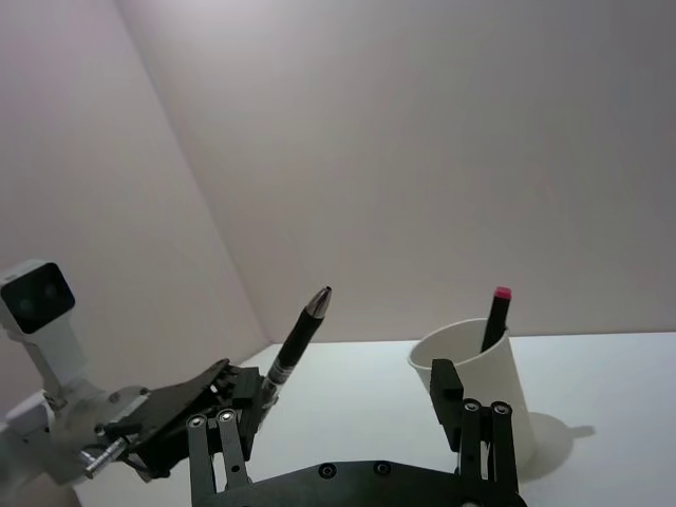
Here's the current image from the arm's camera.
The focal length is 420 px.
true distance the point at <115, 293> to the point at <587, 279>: 73.8 cm
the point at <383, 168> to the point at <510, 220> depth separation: 10.1 cm
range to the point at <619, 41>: 36.7 cm
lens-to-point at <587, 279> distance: 46.4 cm
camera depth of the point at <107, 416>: 33.2 cm
